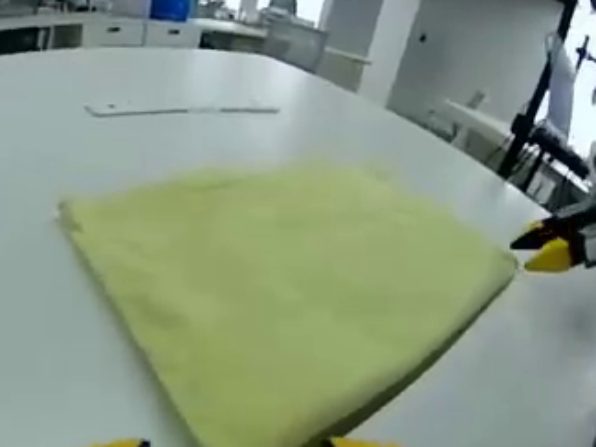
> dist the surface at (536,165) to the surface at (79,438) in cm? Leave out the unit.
205.4
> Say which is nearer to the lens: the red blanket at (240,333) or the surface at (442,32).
No red blanket in view.
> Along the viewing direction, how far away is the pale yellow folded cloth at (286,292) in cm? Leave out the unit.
23.2
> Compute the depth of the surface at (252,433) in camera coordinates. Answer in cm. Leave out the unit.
14.3
